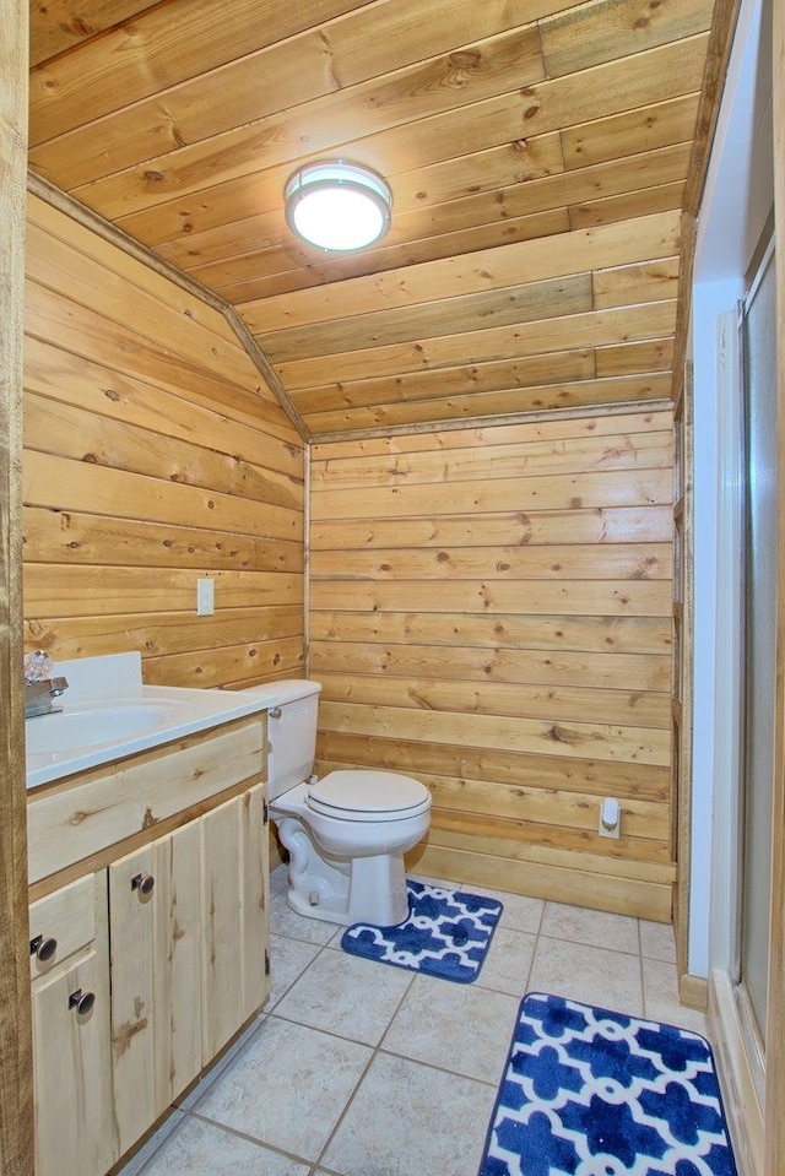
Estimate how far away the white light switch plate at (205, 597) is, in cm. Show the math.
Endpoints: (205, 577), (205, 617)
True size ≈ 13.9 cm
Apparent size = 617 - 577 = 40 px
Focal length ≈ 590 px
Distance from the camera = focal length × true size / apparent size = 590 × 13.9 / 40 = 205.0 cm
